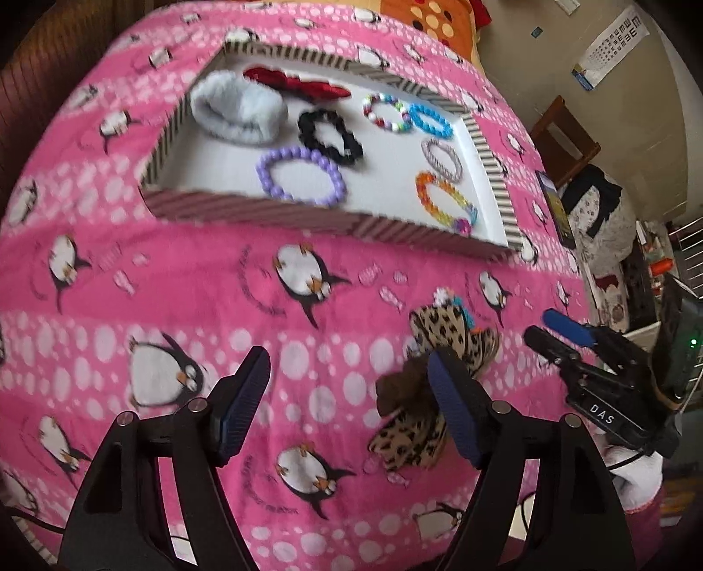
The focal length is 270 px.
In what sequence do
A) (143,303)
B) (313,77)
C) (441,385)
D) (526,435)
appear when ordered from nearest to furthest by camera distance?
(526,435)
(441,385)
(143,303)
(313,77)

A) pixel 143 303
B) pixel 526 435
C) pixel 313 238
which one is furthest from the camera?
pixel 313 238

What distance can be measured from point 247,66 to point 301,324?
0.29m

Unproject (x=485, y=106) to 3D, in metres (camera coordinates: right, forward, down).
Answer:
(0.258, 0.374, -0.341)

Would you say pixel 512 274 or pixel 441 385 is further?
pixel 512 274

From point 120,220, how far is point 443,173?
1.013 feet

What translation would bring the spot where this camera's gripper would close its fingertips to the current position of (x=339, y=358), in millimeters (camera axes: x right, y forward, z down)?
(-5, 47, 12)

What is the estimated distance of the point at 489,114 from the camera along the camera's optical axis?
0.37 meters

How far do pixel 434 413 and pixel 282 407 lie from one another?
104 mm

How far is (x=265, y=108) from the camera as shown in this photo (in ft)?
0.57

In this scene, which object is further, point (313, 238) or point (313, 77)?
point (313, 77)

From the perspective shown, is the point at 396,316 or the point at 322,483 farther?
the point at 396,316

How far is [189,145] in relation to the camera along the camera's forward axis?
0.17 meters

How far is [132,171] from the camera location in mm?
150

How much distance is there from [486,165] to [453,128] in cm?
9.1

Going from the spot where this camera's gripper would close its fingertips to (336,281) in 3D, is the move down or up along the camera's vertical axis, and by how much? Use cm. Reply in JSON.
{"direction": "up", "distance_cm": 3.9}

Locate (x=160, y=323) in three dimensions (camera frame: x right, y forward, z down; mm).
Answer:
(-117, 139, 22)

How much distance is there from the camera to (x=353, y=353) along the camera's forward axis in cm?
18.2

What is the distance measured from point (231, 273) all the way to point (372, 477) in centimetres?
17.2

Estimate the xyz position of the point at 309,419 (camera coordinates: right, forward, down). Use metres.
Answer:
(-0.025, 0.158, 0.084)

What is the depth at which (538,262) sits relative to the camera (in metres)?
0.31

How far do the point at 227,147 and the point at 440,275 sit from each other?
212 mm

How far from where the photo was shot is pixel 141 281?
0.462 feet

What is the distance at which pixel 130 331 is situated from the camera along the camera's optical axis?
0.13 metres

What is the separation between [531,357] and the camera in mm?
252

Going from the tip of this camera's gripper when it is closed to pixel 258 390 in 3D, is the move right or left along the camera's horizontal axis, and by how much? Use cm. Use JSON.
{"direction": "left", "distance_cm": 3.5}

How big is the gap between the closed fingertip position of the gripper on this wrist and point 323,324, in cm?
5.3
